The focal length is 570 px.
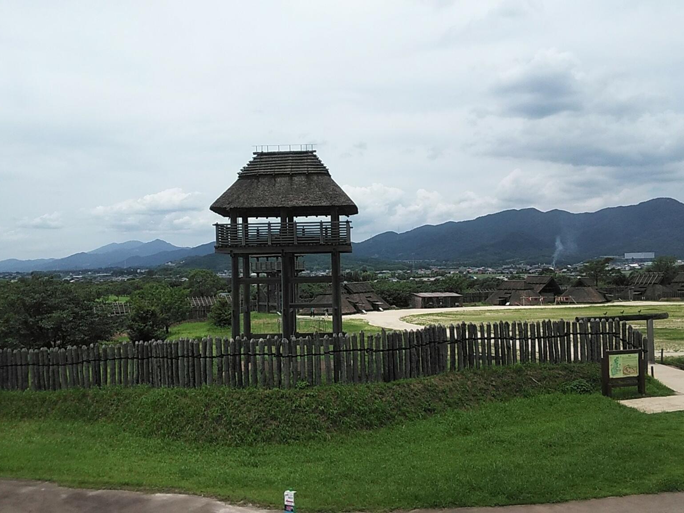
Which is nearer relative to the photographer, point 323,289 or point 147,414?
point 147,414

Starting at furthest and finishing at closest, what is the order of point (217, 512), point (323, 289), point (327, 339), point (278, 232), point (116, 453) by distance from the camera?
point (323, 289), point (278, 232), point (327, 339), point (116, 453), point (217, 512)

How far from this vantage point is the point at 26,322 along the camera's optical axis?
19999 millimetres

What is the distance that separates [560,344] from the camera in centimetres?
1653

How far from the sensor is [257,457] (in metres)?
11.1

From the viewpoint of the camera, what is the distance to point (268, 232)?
19.8 m

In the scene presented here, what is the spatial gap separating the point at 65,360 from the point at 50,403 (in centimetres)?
119

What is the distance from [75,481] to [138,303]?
2201 centimetres

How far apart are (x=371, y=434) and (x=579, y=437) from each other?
412cm

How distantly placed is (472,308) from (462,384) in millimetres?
47755

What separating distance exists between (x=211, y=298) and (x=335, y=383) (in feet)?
150

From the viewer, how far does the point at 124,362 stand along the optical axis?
14.5 m

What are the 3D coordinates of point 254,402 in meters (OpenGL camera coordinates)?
(-1.98, -3.32, -12.92)

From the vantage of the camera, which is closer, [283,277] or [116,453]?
[116,453]

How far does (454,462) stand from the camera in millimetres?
10155

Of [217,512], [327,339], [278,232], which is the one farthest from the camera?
[278,232]

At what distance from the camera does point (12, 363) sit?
1492 centimetres

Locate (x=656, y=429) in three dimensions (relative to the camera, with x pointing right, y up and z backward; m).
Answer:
(6.45, -3.55, -11.77)

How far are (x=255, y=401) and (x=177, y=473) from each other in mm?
3115

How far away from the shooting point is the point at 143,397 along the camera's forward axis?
13583 mm

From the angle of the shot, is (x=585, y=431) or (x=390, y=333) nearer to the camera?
(x=585, y=431)

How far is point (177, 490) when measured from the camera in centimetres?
929

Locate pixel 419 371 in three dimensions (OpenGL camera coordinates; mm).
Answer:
(2019, -2983, -14858)
